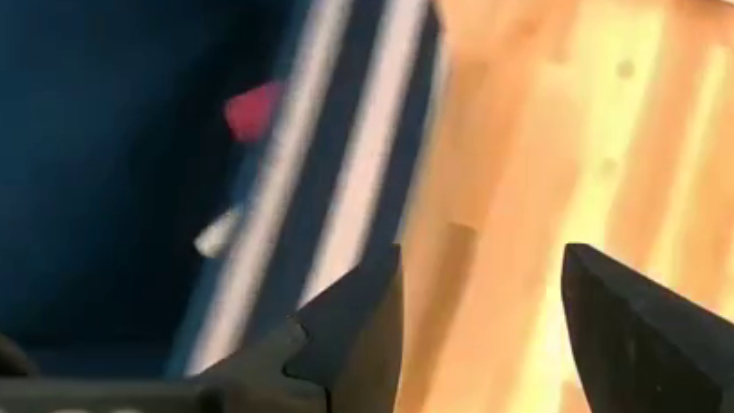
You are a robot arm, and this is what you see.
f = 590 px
[request] How far away from the viewer does pixel <40, 163> sit? Use centimetres. A rough figure will do. Just the number.
[reply] 47
[request] How much is the distance from pixel <56, 262> to pixel <40, 163>? Use centimetres. A rough figure will do. Just the number.
[reply] 8
[request] I want to know how far pixel <161, 365> is from the camera. Use centimetres. A rough figure will do. Just the number.
[reply] 49
[request] Distance, pixel <641, 332> to pixel <269, 67>? Use centimetres. A rough figure will do. Just the number.
[reply] 57
